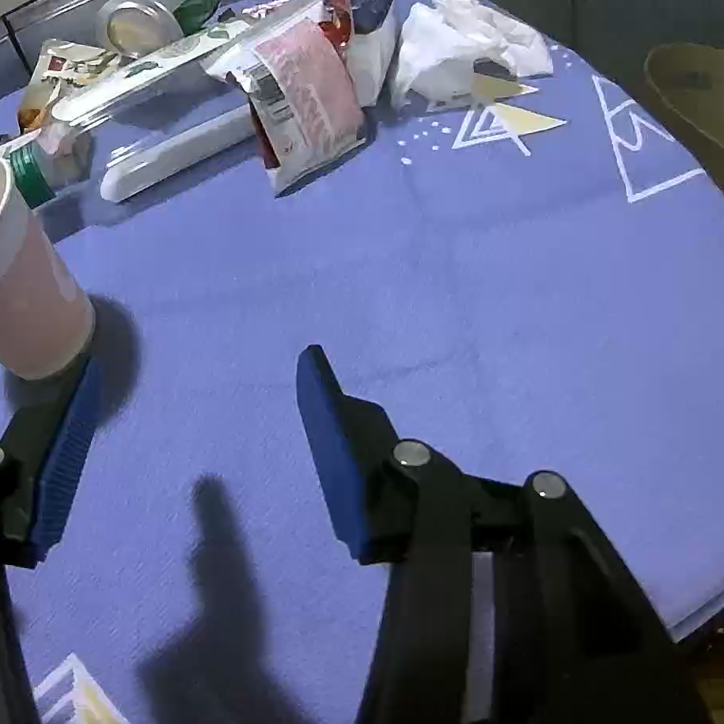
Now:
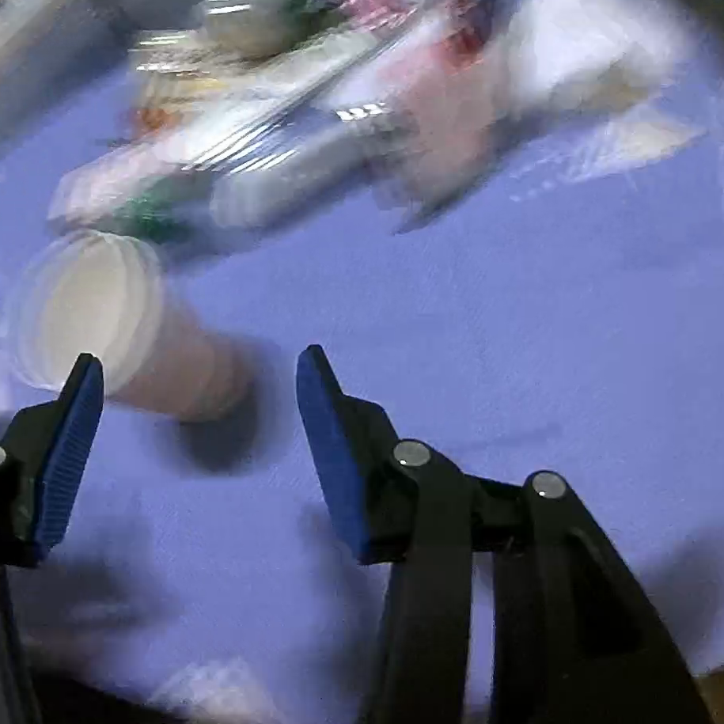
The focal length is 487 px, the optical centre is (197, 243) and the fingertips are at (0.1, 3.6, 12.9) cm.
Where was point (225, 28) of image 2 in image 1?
[121, 25]
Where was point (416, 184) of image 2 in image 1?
[283, 153]
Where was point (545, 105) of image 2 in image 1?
[418, 94]
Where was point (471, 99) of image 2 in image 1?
[343, 77]
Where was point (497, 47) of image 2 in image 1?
[372, 39]
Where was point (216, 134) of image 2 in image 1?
[98, 98]
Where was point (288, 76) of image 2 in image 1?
[173, 53]
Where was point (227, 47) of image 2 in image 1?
[121, 44]
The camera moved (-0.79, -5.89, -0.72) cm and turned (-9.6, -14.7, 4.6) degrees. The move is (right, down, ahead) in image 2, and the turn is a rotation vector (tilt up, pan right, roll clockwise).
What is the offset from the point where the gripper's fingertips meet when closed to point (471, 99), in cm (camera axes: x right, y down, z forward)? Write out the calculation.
In image 1: (343, 77)
Lens distortion: noticeable, but triangulation still works here
Without the rotation = (343, 77) rotated by (9.6, 14.7, -4.6) degrees = (493, -69)
Parallax in y = -69 - 99 = -168 px
Pixels from centre = -69 - 243 = -312 px
Depth = (focal length · move down - pixels from centre · move ahead) / parallax = (487 · (-5.89) - (-312) · (-0.72)) / (-168) = (-2868.43 - 224.64) / (-168) = -3093.07 / (-168) = 18.4 cm
Right of the camera ≈ 12.1 cm
Down from the camera ≈ -6.4 cm
From the fingertips = (right, down, depth) - fingertips = (12.1, -6.4, 18.4) - (0.1, 3.6, 12.9) = (12.0, -10.0, 5.5) cm
Would the fingertips close on that exact spot? no
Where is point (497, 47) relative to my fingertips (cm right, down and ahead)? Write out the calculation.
In image 1: (372, 39)
Lens distortion: noticeable, but triangulation still works here
Without the rotation = (372, 39) rotated by (9.6, 14.7, -4.6) degrees = (534, -129)
Parallax in y = -129 - 47 = -176 px
Pixels from centre = -129 - 243 = -372 px
Depth = (focal length · move down - pixels from centre · move ahead) / parallax = (487 · (-5.89) - (-372) · (-0.72)) / (-176) = (-2868.43 - 267.84) / (-176) = -3136.27 / (-176) = 17.8 cm
Right of the camera ≈ 13.7 cm
Down from the camera ≈ -8.9 cm
From the fingertips = (right, down, depth) - fingertips = (13.7, -8.9, 17.8) - (0.1, 3.6, 12.9) = (13.6, -12.5, 4.9) cm
Would the fingertips close on that exact spot? no
